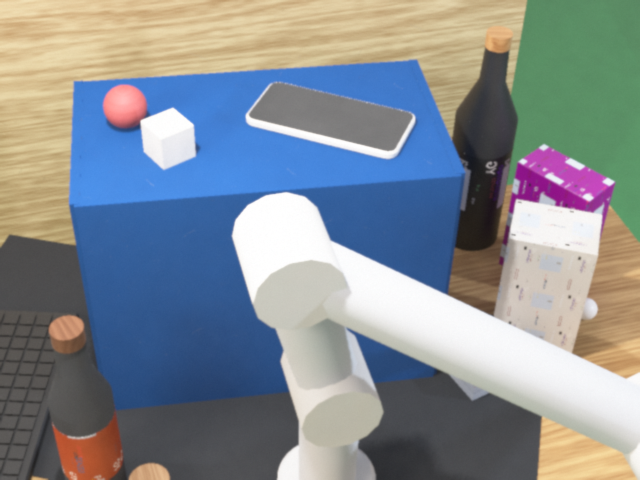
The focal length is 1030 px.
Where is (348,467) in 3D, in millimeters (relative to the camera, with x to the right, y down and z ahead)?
(27, 219, 993)

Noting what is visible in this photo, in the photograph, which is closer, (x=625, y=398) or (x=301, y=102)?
(x=625, y=398)

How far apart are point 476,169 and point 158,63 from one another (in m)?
0.500

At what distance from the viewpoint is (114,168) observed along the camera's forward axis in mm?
987

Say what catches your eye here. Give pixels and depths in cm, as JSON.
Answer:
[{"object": "ball", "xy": [125, 106], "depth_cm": 100.7}]

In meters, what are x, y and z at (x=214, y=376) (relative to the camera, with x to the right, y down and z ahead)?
(-0.115, 0.148, 1.124)

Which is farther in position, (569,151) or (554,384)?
(569,151)

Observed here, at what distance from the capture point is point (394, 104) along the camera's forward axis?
1.080m

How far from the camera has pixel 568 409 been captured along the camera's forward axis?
840mm

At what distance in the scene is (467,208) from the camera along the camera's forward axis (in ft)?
4.274

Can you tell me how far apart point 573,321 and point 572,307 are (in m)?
0.021

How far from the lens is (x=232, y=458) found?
1.090 m

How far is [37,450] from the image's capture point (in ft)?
3.545

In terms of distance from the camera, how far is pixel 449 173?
0.993 m

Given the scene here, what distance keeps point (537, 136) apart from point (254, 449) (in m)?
2.024

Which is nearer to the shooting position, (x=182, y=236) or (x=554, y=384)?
(x=554, y=384)

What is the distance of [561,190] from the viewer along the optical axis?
119.2 centimetres

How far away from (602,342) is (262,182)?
19.62 inches
